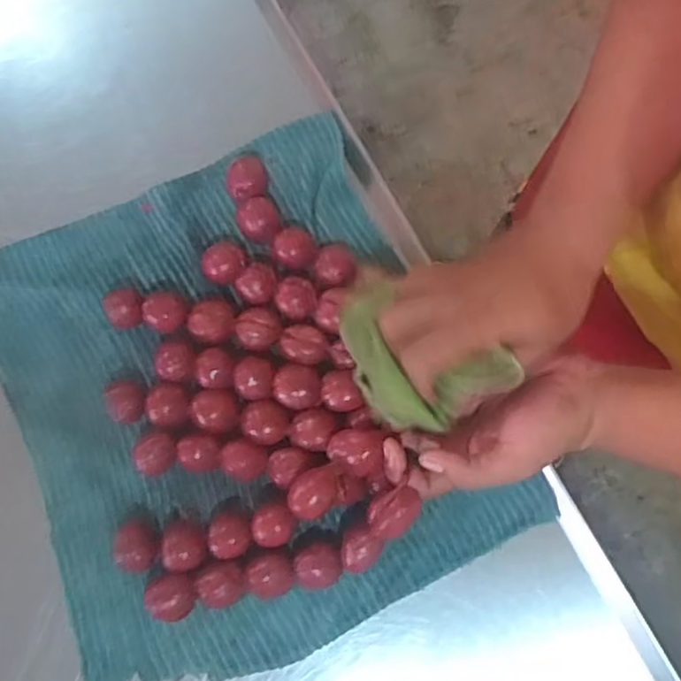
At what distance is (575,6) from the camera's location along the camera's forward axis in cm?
143.6

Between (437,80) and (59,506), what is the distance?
1.199 m

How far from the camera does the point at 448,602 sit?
0.649 m

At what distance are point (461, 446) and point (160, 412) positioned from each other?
0.752 feet

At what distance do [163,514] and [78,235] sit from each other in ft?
0.783

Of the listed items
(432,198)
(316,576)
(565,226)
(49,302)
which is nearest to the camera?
(565,226)

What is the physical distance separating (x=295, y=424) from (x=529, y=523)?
196 mm

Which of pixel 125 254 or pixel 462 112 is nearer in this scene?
pixel 125 254

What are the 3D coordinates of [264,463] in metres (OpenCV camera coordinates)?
(-0.057, 0.093, 0.492)

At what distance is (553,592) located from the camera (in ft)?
2.111

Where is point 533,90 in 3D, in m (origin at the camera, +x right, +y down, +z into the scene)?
(0.413, -0.535, 1.401)

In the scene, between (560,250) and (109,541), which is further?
(109,541)

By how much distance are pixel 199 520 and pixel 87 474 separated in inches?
3.86

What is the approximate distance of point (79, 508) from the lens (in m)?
0.513

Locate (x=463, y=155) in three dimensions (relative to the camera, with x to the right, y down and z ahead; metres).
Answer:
(0.260, -0.391, 1.382)

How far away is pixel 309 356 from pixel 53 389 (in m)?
0.212

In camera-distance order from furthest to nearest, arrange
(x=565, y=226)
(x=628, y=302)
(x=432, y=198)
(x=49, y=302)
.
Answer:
1. (x=432, y=198)
2. (x=628, y=302)
3. (x=49, y=302)
4. (x=565, y=226)

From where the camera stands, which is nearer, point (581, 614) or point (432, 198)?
point (581, 614)

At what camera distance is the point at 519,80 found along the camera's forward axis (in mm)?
1406

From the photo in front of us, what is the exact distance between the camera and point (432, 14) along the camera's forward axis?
4.684ft

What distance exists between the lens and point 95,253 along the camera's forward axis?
0.544 metres

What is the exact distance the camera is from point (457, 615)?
64.8 centimetres

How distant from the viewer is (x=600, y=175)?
40.5 centimetres
